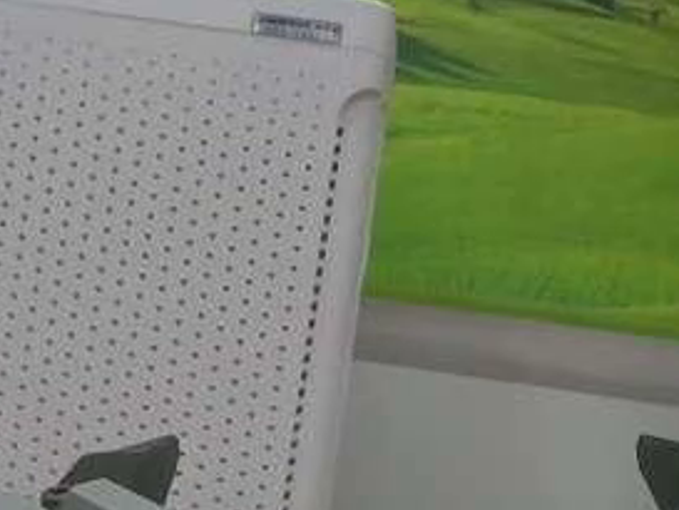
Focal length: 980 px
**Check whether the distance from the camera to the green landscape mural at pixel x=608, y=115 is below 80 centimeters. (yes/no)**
no

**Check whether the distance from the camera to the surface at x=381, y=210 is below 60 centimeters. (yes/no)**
no

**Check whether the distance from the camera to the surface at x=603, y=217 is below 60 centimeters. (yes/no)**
no

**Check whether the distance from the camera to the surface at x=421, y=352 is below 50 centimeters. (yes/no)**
no

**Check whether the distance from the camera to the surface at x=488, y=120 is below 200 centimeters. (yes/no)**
yes

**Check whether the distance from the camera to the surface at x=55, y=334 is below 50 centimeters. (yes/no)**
no

